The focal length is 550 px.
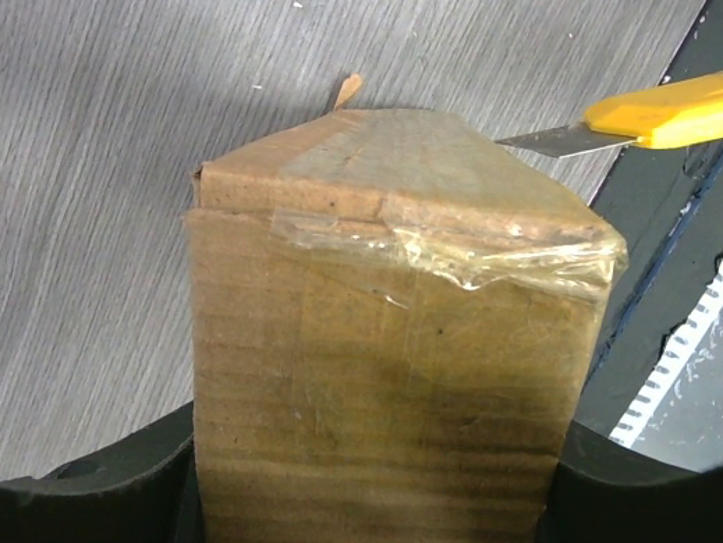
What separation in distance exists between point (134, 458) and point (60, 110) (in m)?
0.175

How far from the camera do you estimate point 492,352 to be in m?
0.071

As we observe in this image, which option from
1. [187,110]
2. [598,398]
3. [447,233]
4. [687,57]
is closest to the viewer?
[447,233]

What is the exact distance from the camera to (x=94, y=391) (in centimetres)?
24.5

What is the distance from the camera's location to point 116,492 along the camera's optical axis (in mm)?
57

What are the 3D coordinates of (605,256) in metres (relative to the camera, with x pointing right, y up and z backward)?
(0.030, 0.002, -0.066)

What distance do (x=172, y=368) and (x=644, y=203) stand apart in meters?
0.256

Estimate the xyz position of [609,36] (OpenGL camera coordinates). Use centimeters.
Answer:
(11.6, 11.0, -25.6)

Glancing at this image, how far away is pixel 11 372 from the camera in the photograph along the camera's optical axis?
0.233 m

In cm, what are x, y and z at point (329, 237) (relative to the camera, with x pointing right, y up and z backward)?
(-0.4, 0.4, -6.6)

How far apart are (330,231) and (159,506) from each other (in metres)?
0.041

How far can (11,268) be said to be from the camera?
0.221 meters

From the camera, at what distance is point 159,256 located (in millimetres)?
234

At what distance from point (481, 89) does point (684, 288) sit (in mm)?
180

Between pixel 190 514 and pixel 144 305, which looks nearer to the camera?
pixel 190 514

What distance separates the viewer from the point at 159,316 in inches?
9.53

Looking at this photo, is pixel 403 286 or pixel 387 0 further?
pixel 387 0

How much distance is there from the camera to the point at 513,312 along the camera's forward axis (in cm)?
6.9

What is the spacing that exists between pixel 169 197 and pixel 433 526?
0.613 ft

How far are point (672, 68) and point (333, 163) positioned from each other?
0.263 meters

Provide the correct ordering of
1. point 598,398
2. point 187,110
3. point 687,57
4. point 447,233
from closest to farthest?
point 447,233 < point 187,110 < point 687,57 < point 598,398

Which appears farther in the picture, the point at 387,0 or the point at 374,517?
the point at 387,0

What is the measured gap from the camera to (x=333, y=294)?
0.068 m
